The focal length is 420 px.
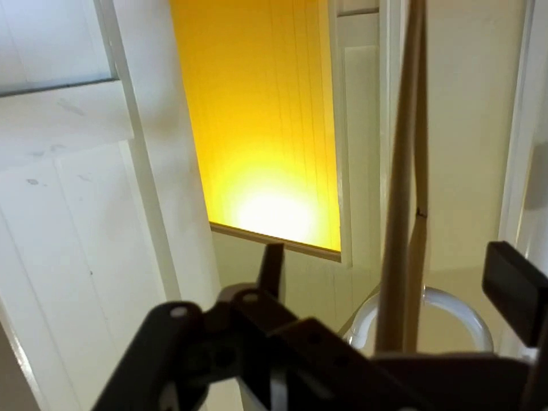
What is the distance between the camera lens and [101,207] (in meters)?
0.55

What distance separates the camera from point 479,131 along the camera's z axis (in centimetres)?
116.6

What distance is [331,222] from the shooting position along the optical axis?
68.73 inches

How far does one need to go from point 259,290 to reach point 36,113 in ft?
1.43

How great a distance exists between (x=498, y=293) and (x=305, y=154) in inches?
65.25

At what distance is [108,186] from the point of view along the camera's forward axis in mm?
553

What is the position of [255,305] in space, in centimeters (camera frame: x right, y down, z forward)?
(-0.5, 2.7, 11.4)

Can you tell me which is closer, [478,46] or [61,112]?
[61,112]

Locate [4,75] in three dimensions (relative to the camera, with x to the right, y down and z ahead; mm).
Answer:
(-267, -130, 444)

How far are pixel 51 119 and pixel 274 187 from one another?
4.866 ft

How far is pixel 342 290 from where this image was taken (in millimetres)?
1624

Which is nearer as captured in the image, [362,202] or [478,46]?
[478,46]

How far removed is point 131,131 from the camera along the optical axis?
1.820ft

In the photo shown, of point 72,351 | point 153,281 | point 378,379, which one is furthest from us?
point 153,281

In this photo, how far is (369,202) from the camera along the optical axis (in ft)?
4.63

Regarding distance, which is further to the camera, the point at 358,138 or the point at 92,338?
the point at 358,138

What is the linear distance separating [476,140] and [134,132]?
3.258 feet

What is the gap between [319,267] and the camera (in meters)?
1.66

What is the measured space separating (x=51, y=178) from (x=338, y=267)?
123.8cm

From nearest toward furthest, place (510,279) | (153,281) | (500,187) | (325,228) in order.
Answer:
(510,279) → (153,281) → (500,187) → (325,228)

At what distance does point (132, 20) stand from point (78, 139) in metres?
0.16

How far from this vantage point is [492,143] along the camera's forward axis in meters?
1.16

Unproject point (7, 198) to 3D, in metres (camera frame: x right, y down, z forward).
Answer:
(-0.279, -0.007, 0.467)
